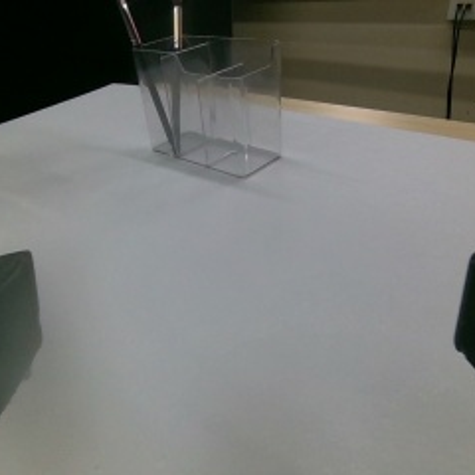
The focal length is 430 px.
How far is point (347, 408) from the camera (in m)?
0.182
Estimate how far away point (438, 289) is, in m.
0.233
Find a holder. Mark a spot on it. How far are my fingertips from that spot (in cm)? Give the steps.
Where the fingertips would meet: at (240, 269), depth ≈ 11.2 cm
Holder: at (214, 97), depth ≈ 34.3 cm
Ahead = object depth − fingertip depth = 34.3 − 11.2 = 23.1 cm
Right of the fingertips ≈ -0.2 cm
Down from the fingertips ≈ -12.0 cm
Total distance = √(ahead² + right² + down²) = √(23.1² + (-0.2)² + (-12.0)²) = 26.0 cm
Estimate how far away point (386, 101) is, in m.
1.436
